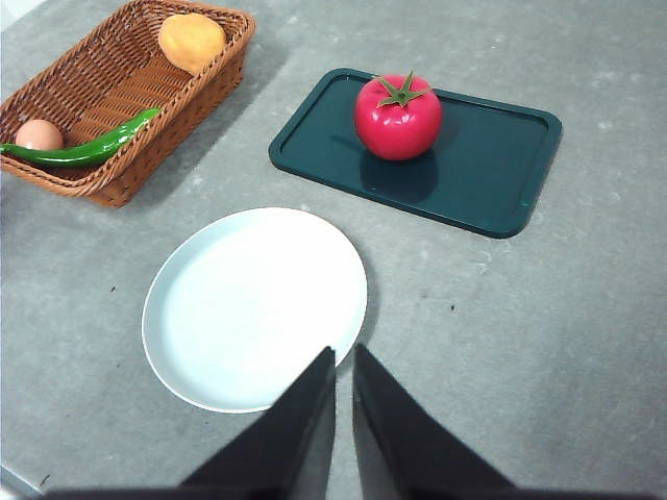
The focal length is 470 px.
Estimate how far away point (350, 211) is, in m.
0.44
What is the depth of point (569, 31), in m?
0.56
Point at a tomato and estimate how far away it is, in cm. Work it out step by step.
Location: (397, 117)
Opposite edges: (353, 119), (442, 116)
Apparent span = sqrt((442 - 353)**2 + (119 - 116)**2) = 89 px
Real span ~ 8.2 cm
Depth = focal length * real span / apparent span = 470 * 8.2 / 89 = 43.3 cm
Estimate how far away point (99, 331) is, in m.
0.40
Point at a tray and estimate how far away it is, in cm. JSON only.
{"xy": [490, 189], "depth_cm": 43.5}
